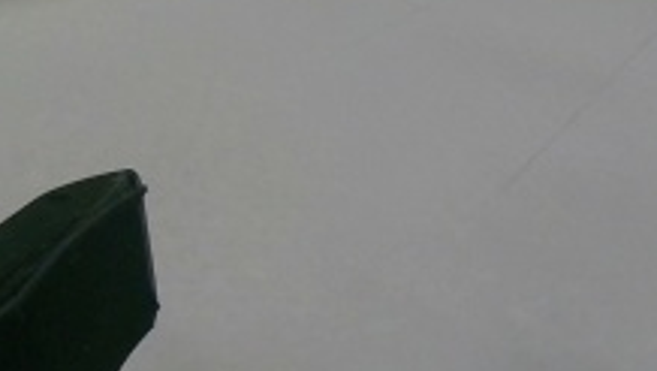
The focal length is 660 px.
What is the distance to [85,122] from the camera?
272 millimetres

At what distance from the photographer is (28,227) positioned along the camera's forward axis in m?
0.08

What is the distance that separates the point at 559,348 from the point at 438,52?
0.616 ft

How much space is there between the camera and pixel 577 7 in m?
0.38

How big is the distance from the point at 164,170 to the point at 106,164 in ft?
0.07

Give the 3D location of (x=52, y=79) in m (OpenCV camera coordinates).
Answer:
(-0.118, -0.046, 0.302)

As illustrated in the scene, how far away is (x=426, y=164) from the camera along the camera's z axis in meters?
0.24

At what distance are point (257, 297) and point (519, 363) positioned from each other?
76mm

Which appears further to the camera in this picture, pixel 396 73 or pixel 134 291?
pixel 396 73

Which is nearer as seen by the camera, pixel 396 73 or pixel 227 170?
pixel 227 170

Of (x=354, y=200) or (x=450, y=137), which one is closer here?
(x=354, y=200)

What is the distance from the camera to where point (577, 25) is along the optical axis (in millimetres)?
356

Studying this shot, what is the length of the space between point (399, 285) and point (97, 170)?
119 mm

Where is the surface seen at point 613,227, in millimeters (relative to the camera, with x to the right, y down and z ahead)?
(97, 15, 214)

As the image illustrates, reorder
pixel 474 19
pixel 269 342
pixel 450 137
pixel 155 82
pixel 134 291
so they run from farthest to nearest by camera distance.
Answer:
pixel 474 19
pixel 155 82
pixel 450 137
pixel 269 342
pixel 134 291

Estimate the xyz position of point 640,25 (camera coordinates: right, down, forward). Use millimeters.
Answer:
(180, -93, 357)

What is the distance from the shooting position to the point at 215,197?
231 mm

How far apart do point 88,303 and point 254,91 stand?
0.721 feet

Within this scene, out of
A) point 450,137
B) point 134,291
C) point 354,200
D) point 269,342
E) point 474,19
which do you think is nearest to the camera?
point 134,291

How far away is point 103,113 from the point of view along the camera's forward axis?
277 millimetres

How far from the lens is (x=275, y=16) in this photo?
0.36 m

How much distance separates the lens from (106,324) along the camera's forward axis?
0.08 metres
